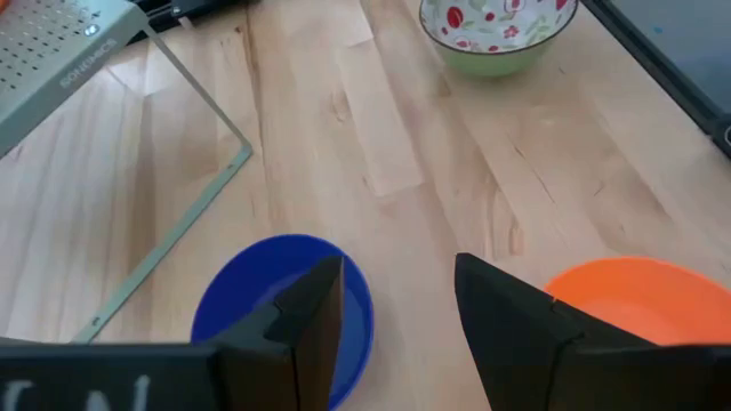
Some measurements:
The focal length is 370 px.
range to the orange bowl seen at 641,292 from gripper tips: 17.6 centimetres.
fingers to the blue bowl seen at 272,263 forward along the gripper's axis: 13.7 centimetres.
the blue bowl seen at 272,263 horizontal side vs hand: Left.
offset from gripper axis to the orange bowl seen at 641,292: Right: 14.4 centimetres; down: 6.0 centimetres.
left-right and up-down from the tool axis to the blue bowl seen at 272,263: Left: 7.9 centimetres; down: 7.0 centimetres.
